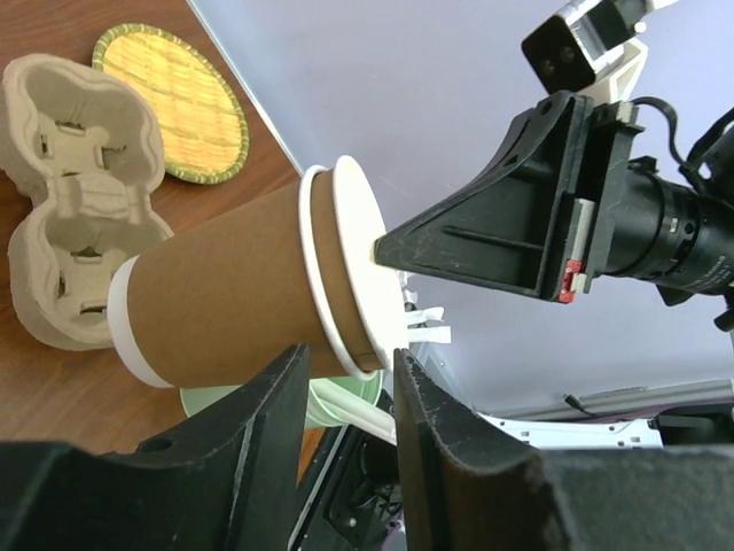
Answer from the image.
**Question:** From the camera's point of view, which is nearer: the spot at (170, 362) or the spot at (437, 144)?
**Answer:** spot at (170, 362)

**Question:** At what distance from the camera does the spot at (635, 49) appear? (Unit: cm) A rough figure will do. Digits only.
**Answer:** 23

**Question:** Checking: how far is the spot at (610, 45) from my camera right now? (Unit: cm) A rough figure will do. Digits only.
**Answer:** 23

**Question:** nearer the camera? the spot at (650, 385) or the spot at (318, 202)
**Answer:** spot at (318, 202)

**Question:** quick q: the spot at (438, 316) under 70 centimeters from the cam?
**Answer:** yes

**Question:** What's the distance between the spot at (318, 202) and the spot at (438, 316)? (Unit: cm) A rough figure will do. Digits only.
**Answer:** 26

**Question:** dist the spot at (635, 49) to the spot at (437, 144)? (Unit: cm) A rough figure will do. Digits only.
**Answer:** 42

